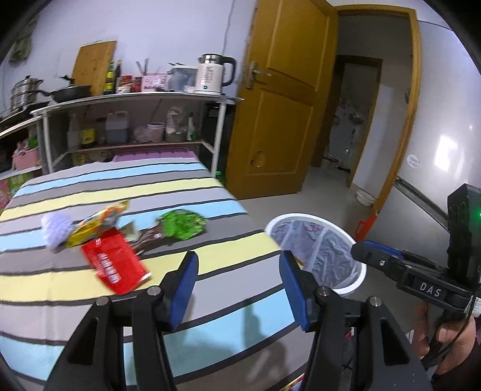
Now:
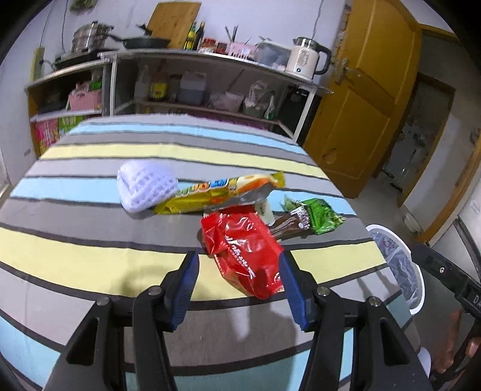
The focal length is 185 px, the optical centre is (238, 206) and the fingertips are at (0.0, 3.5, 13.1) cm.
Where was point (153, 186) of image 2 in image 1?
[56, 229]
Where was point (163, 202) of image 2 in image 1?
[66, 239]
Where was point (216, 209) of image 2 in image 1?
[97, 236]
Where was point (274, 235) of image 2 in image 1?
[132, 248]
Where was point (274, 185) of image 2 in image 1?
[118, 210]
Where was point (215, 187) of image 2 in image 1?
[88, 221]
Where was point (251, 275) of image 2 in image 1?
[116, 279]
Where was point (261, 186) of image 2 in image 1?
[110, 213]
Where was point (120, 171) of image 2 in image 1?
[41, 223]
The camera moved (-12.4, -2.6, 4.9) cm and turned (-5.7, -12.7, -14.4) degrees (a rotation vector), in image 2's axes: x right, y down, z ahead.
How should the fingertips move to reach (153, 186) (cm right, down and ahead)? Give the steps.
Same point in image 1: (56, 229)
Lens distortion: too large to triangulate
Estimated depth ≈ 15.3 cm
Right of the camera ≈ -7.6 cm
Down from the camera ≈ -1.8 cm
From the fingertips = (right, down, depth) − fingertips = (-7.6, -1.8, 15.3) − (0.0, 3.5, 13.1) = (-7.6, -5.3, 2.2) cm
Between the fingers? no
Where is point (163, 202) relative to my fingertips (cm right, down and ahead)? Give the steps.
Same point in image 1: (66, 239)
Lens distortion: too large to triangulate
Estimated depth ≈ 17.5 cm
Right of the camera ≈ -7.5 cm
Down from the camera ≈ -0.4 cm
From the fingertips = (right, down, depth) − fingertips = (-7.5, -0.4, 17.5) − (0.0, 3.5, 13.1) = (-7.5, -3.9, 4.4) cm
Between the fingers? no
